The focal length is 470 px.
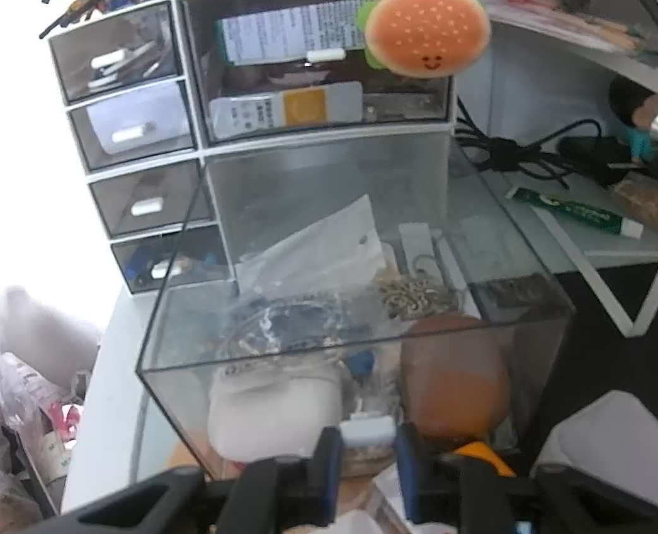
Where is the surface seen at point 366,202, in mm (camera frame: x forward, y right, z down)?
(274, 22, -38)

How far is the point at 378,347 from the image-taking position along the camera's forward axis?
0.460 ft

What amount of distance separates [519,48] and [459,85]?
71 mm

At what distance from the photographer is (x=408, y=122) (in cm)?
25.9

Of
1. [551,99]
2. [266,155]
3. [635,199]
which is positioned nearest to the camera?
[266,155]

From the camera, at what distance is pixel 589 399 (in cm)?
20.4

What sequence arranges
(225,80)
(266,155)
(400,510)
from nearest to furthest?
(400,510)
(225,80)
(266,155)

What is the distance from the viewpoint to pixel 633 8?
25.9cm

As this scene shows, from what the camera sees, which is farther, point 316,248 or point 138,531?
point 316,248

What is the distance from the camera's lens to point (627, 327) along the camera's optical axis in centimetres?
23.6

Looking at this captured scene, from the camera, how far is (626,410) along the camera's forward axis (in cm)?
15.1

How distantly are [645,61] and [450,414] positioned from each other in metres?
0.20

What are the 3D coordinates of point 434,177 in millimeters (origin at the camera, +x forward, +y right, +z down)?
(279, 64, -56)

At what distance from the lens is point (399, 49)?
20.5 centimetres

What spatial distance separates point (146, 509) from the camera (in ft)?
0.24

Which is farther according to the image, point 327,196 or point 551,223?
point 551,223

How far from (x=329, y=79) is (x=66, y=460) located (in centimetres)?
42.9

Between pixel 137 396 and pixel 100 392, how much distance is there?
2.7cm

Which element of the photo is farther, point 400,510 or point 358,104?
point 358,104

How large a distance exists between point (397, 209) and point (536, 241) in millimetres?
113

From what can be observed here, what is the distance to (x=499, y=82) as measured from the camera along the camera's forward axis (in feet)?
1.30

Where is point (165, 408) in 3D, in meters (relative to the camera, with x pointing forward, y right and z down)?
(0.145, -0.056, 0.046)

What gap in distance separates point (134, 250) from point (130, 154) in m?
0.07
